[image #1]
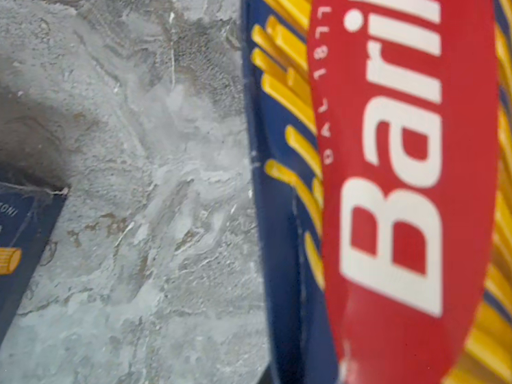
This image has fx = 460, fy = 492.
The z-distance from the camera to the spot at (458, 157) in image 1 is 0.06 m.
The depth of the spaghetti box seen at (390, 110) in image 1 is 0.07 m.
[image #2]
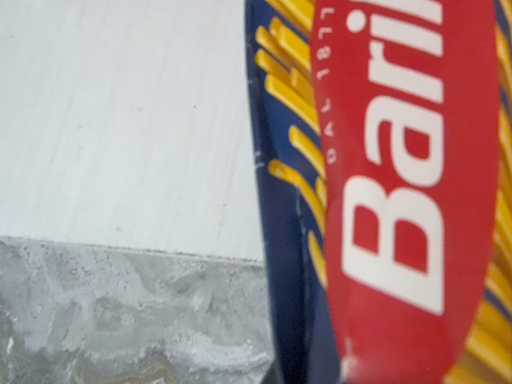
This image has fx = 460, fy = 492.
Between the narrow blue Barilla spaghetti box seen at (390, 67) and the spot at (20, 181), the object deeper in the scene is the spot at (20, 181).
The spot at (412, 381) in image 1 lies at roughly 0.06 m from the camera.
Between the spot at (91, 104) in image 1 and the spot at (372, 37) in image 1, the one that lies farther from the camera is the spot at (91, 104) in image 1.
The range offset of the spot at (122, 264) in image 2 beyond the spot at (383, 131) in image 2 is 0.21 m.
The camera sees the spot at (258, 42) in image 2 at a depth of 0.09 m.
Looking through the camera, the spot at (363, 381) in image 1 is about 0.06 m away.
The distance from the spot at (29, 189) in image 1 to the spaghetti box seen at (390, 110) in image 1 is 0.26 m.
